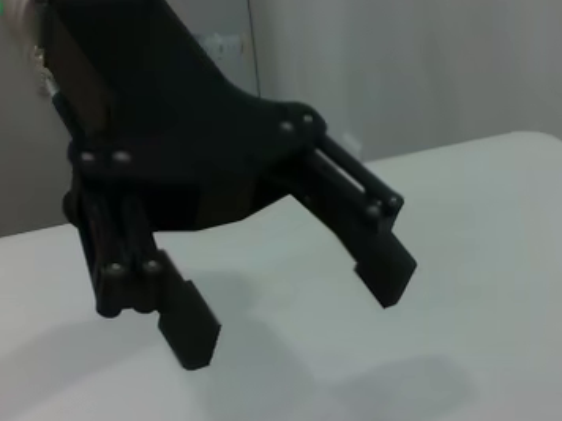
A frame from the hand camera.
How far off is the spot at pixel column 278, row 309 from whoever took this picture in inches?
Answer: about 24.2 inches
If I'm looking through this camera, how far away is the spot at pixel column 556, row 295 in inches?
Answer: about 24.0 inches
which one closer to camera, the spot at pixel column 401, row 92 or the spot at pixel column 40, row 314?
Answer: the spot at pixel column 40, row 314
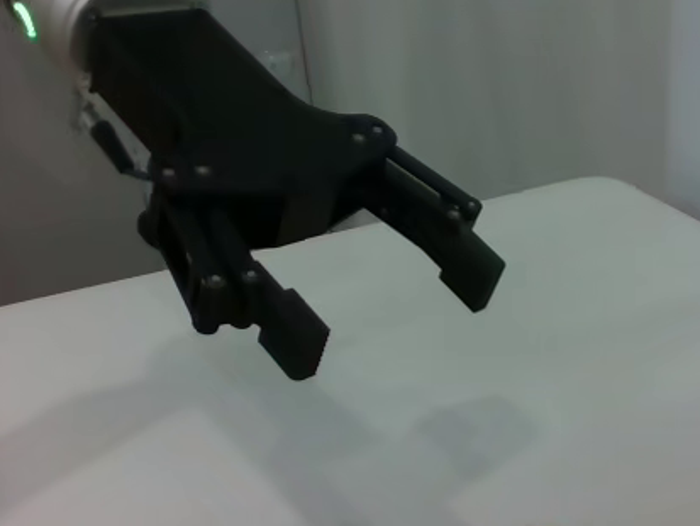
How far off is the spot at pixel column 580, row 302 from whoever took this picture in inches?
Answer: about 26.4 inches
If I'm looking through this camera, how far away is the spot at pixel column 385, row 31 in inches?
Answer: about 56.3 inches
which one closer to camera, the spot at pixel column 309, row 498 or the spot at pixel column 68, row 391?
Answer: the spot at pixel column 309, row 498
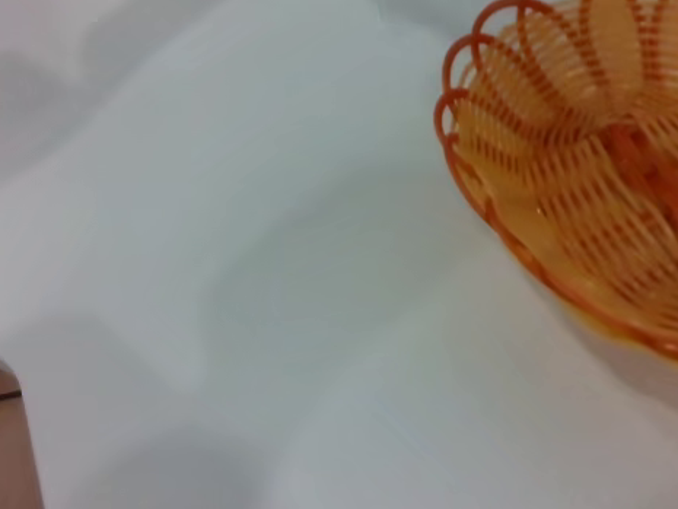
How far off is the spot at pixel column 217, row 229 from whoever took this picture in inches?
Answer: about 15.5 inches
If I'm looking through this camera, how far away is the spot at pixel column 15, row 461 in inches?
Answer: about 55.3 inches
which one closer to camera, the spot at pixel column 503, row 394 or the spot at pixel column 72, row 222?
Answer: the spot at pixel column 503, row 394
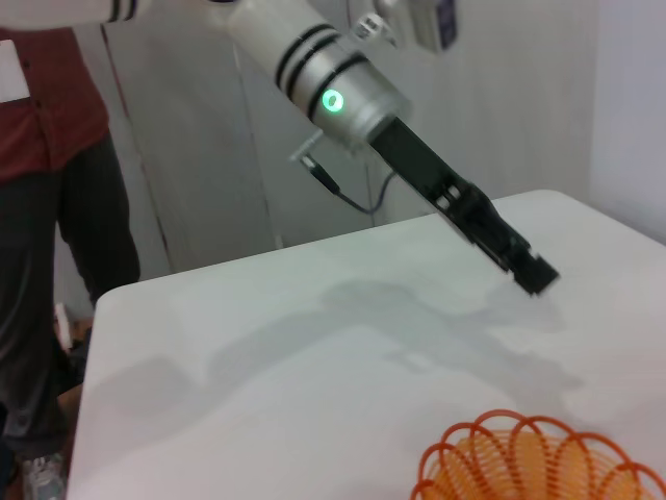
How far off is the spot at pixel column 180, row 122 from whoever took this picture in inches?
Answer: about 75.4 inches
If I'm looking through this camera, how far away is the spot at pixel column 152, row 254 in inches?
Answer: about 83.3 inches
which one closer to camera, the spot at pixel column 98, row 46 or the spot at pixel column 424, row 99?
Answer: the spot at pixel column 424, row 99
